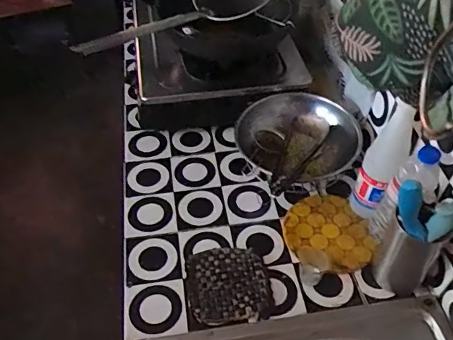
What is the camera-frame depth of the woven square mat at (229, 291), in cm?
76.0
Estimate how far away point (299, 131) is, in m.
0.851
